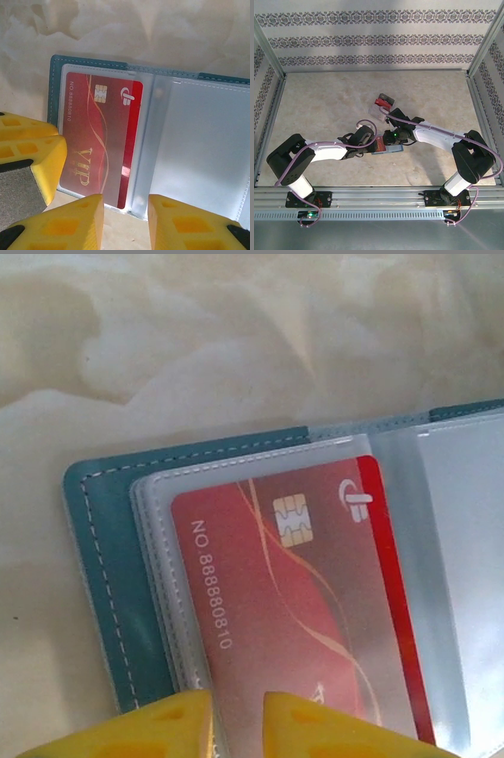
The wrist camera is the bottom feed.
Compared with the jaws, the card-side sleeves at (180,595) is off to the left.
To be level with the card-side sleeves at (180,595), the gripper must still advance 0.011 meters.
